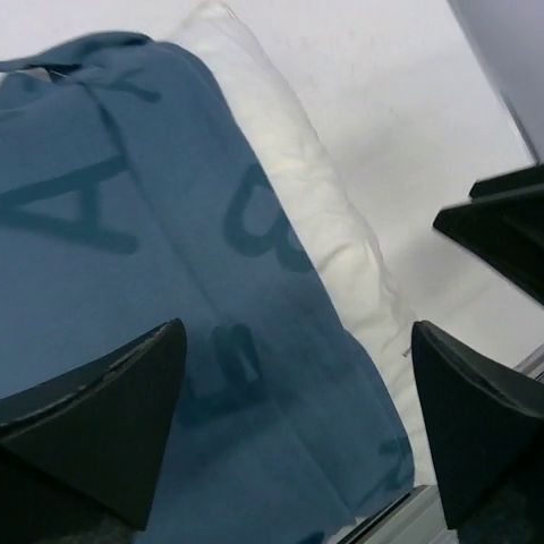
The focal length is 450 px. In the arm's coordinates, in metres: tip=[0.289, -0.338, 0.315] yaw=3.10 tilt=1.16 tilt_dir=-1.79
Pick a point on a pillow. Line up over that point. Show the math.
Pillow: at (338, 240)
Where the gripper would land: (242, 347)
Gap right in the image ≈ 0.055 m
Gap up in the image ≈ 0.065 m
Image right, in the arm's axes = (cos(yaw), sin(yaw)) = (cos(3.10), sin(3.10)) = (-0.999, 0.042)
Image up, in the arm's axes = (-sin(yaw), cos(yaw)) = (-0.042, -0.999)
Move = gap right · image right + gap up · image up = 0.055 · (-0.999, 0.042) + 0.065 · (-0.042, -0.999) = (-0.058, -0.063) m
New position = tip + move = (0.289, -0.338) + (-0.058, -0.063) = (0.231, -0.401) m
Length of the move = √((-0.058)² + (-0.063)²) = 0.086 m
Lined up to begin with (within 0.02 m)? 0.086 ≥ 0.02, so no
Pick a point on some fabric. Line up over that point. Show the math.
Fabric: at (119, 212)
Where the gripper would land: (242, 347)
Gap right in the image ≈ -0.065 m
Gap up in the image ≈ 0.061 m
Image right, in the arm's axes = (cos(yaw), sin(yaw)) = (cos(3.10), sin(3.10)) = (-0.999, 0.042)
Image up, in the arm's axes = (-sin(yaw), cos(yaw)) = (-0.042, -0.999)
Move = gap right · image right + gap up · image up = -0.065 · (-0.999, 0.042) + 0.061 · (-0.042, -0.999) = (0.062, -0.064) m
New position = tip + move = (0.289, -0.338) + (0.062, -0.064) = (0.351, -0.402) m
Length of the move = √(0.062² + (-0.064)²) = 0.089 m
Lined up to begin with (within 0.02 m)? 0.089 ≥ 0.02, so no
